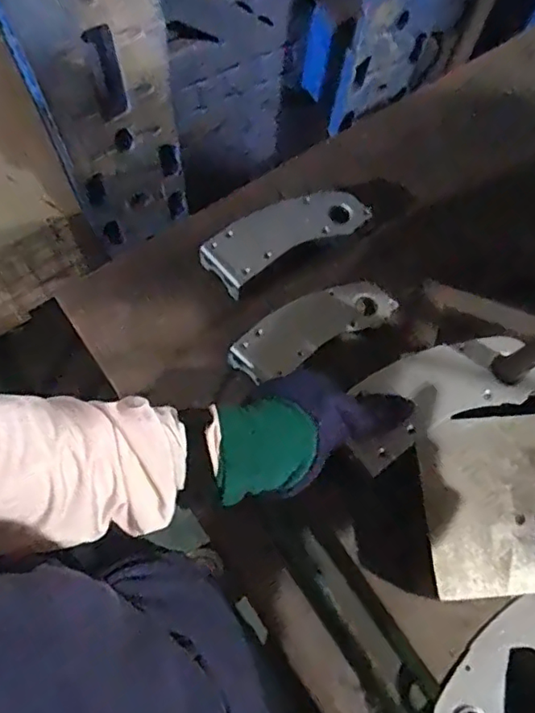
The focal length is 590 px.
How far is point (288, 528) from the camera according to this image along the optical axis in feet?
1.693

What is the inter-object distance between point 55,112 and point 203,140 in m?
0.392

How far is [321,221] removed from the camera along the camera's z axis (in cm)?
61.1

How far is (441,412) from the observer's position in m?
0.454

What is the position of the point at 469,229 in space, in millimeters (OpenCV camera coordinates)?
(238, -150, 680)

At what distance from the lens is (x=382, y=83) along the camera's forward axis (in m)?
0.876

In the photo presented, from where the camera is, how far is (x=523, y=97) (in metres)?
0.740

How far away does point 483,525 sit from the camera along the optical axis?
0.431 metres

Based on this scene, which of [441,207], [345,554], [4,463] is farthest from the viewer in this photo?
[441,207]

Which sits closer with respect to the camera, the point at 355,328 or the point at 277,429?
the point at 277,429

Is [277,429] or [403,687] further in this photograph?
[403,687]

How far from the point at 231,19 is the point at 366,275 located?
1.428ft

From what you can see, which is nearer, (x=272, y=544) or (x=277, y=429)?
(x=277, y=429)

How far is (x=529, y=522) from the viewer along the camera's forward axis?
17.12 inches

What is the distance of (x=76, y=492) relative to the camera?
35.7cm

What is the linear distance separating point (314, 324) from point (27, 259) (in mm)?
719

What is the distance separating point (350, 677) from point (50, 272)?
0.921 meters

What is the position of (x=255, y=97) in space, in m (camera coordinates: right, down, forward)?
(-0.020, -0.423, 0.939)

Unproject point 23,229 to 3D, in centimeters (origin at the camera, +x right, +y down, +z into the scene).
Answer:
(-42.6, -22.3, 102.1)

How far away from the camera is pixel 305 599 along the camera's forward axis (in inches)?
20.56

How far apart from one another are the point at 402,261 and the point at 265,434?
328 millimetres

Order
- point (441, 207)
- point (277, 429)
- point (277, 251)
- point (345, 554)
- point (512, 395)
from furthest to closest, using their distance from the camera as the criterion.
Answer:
point (441, 207)
point (277, 251)
point (345, 554)
point (512, 395)
point (277, 429)

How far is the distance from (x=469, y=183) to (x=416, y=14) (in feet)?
0.897
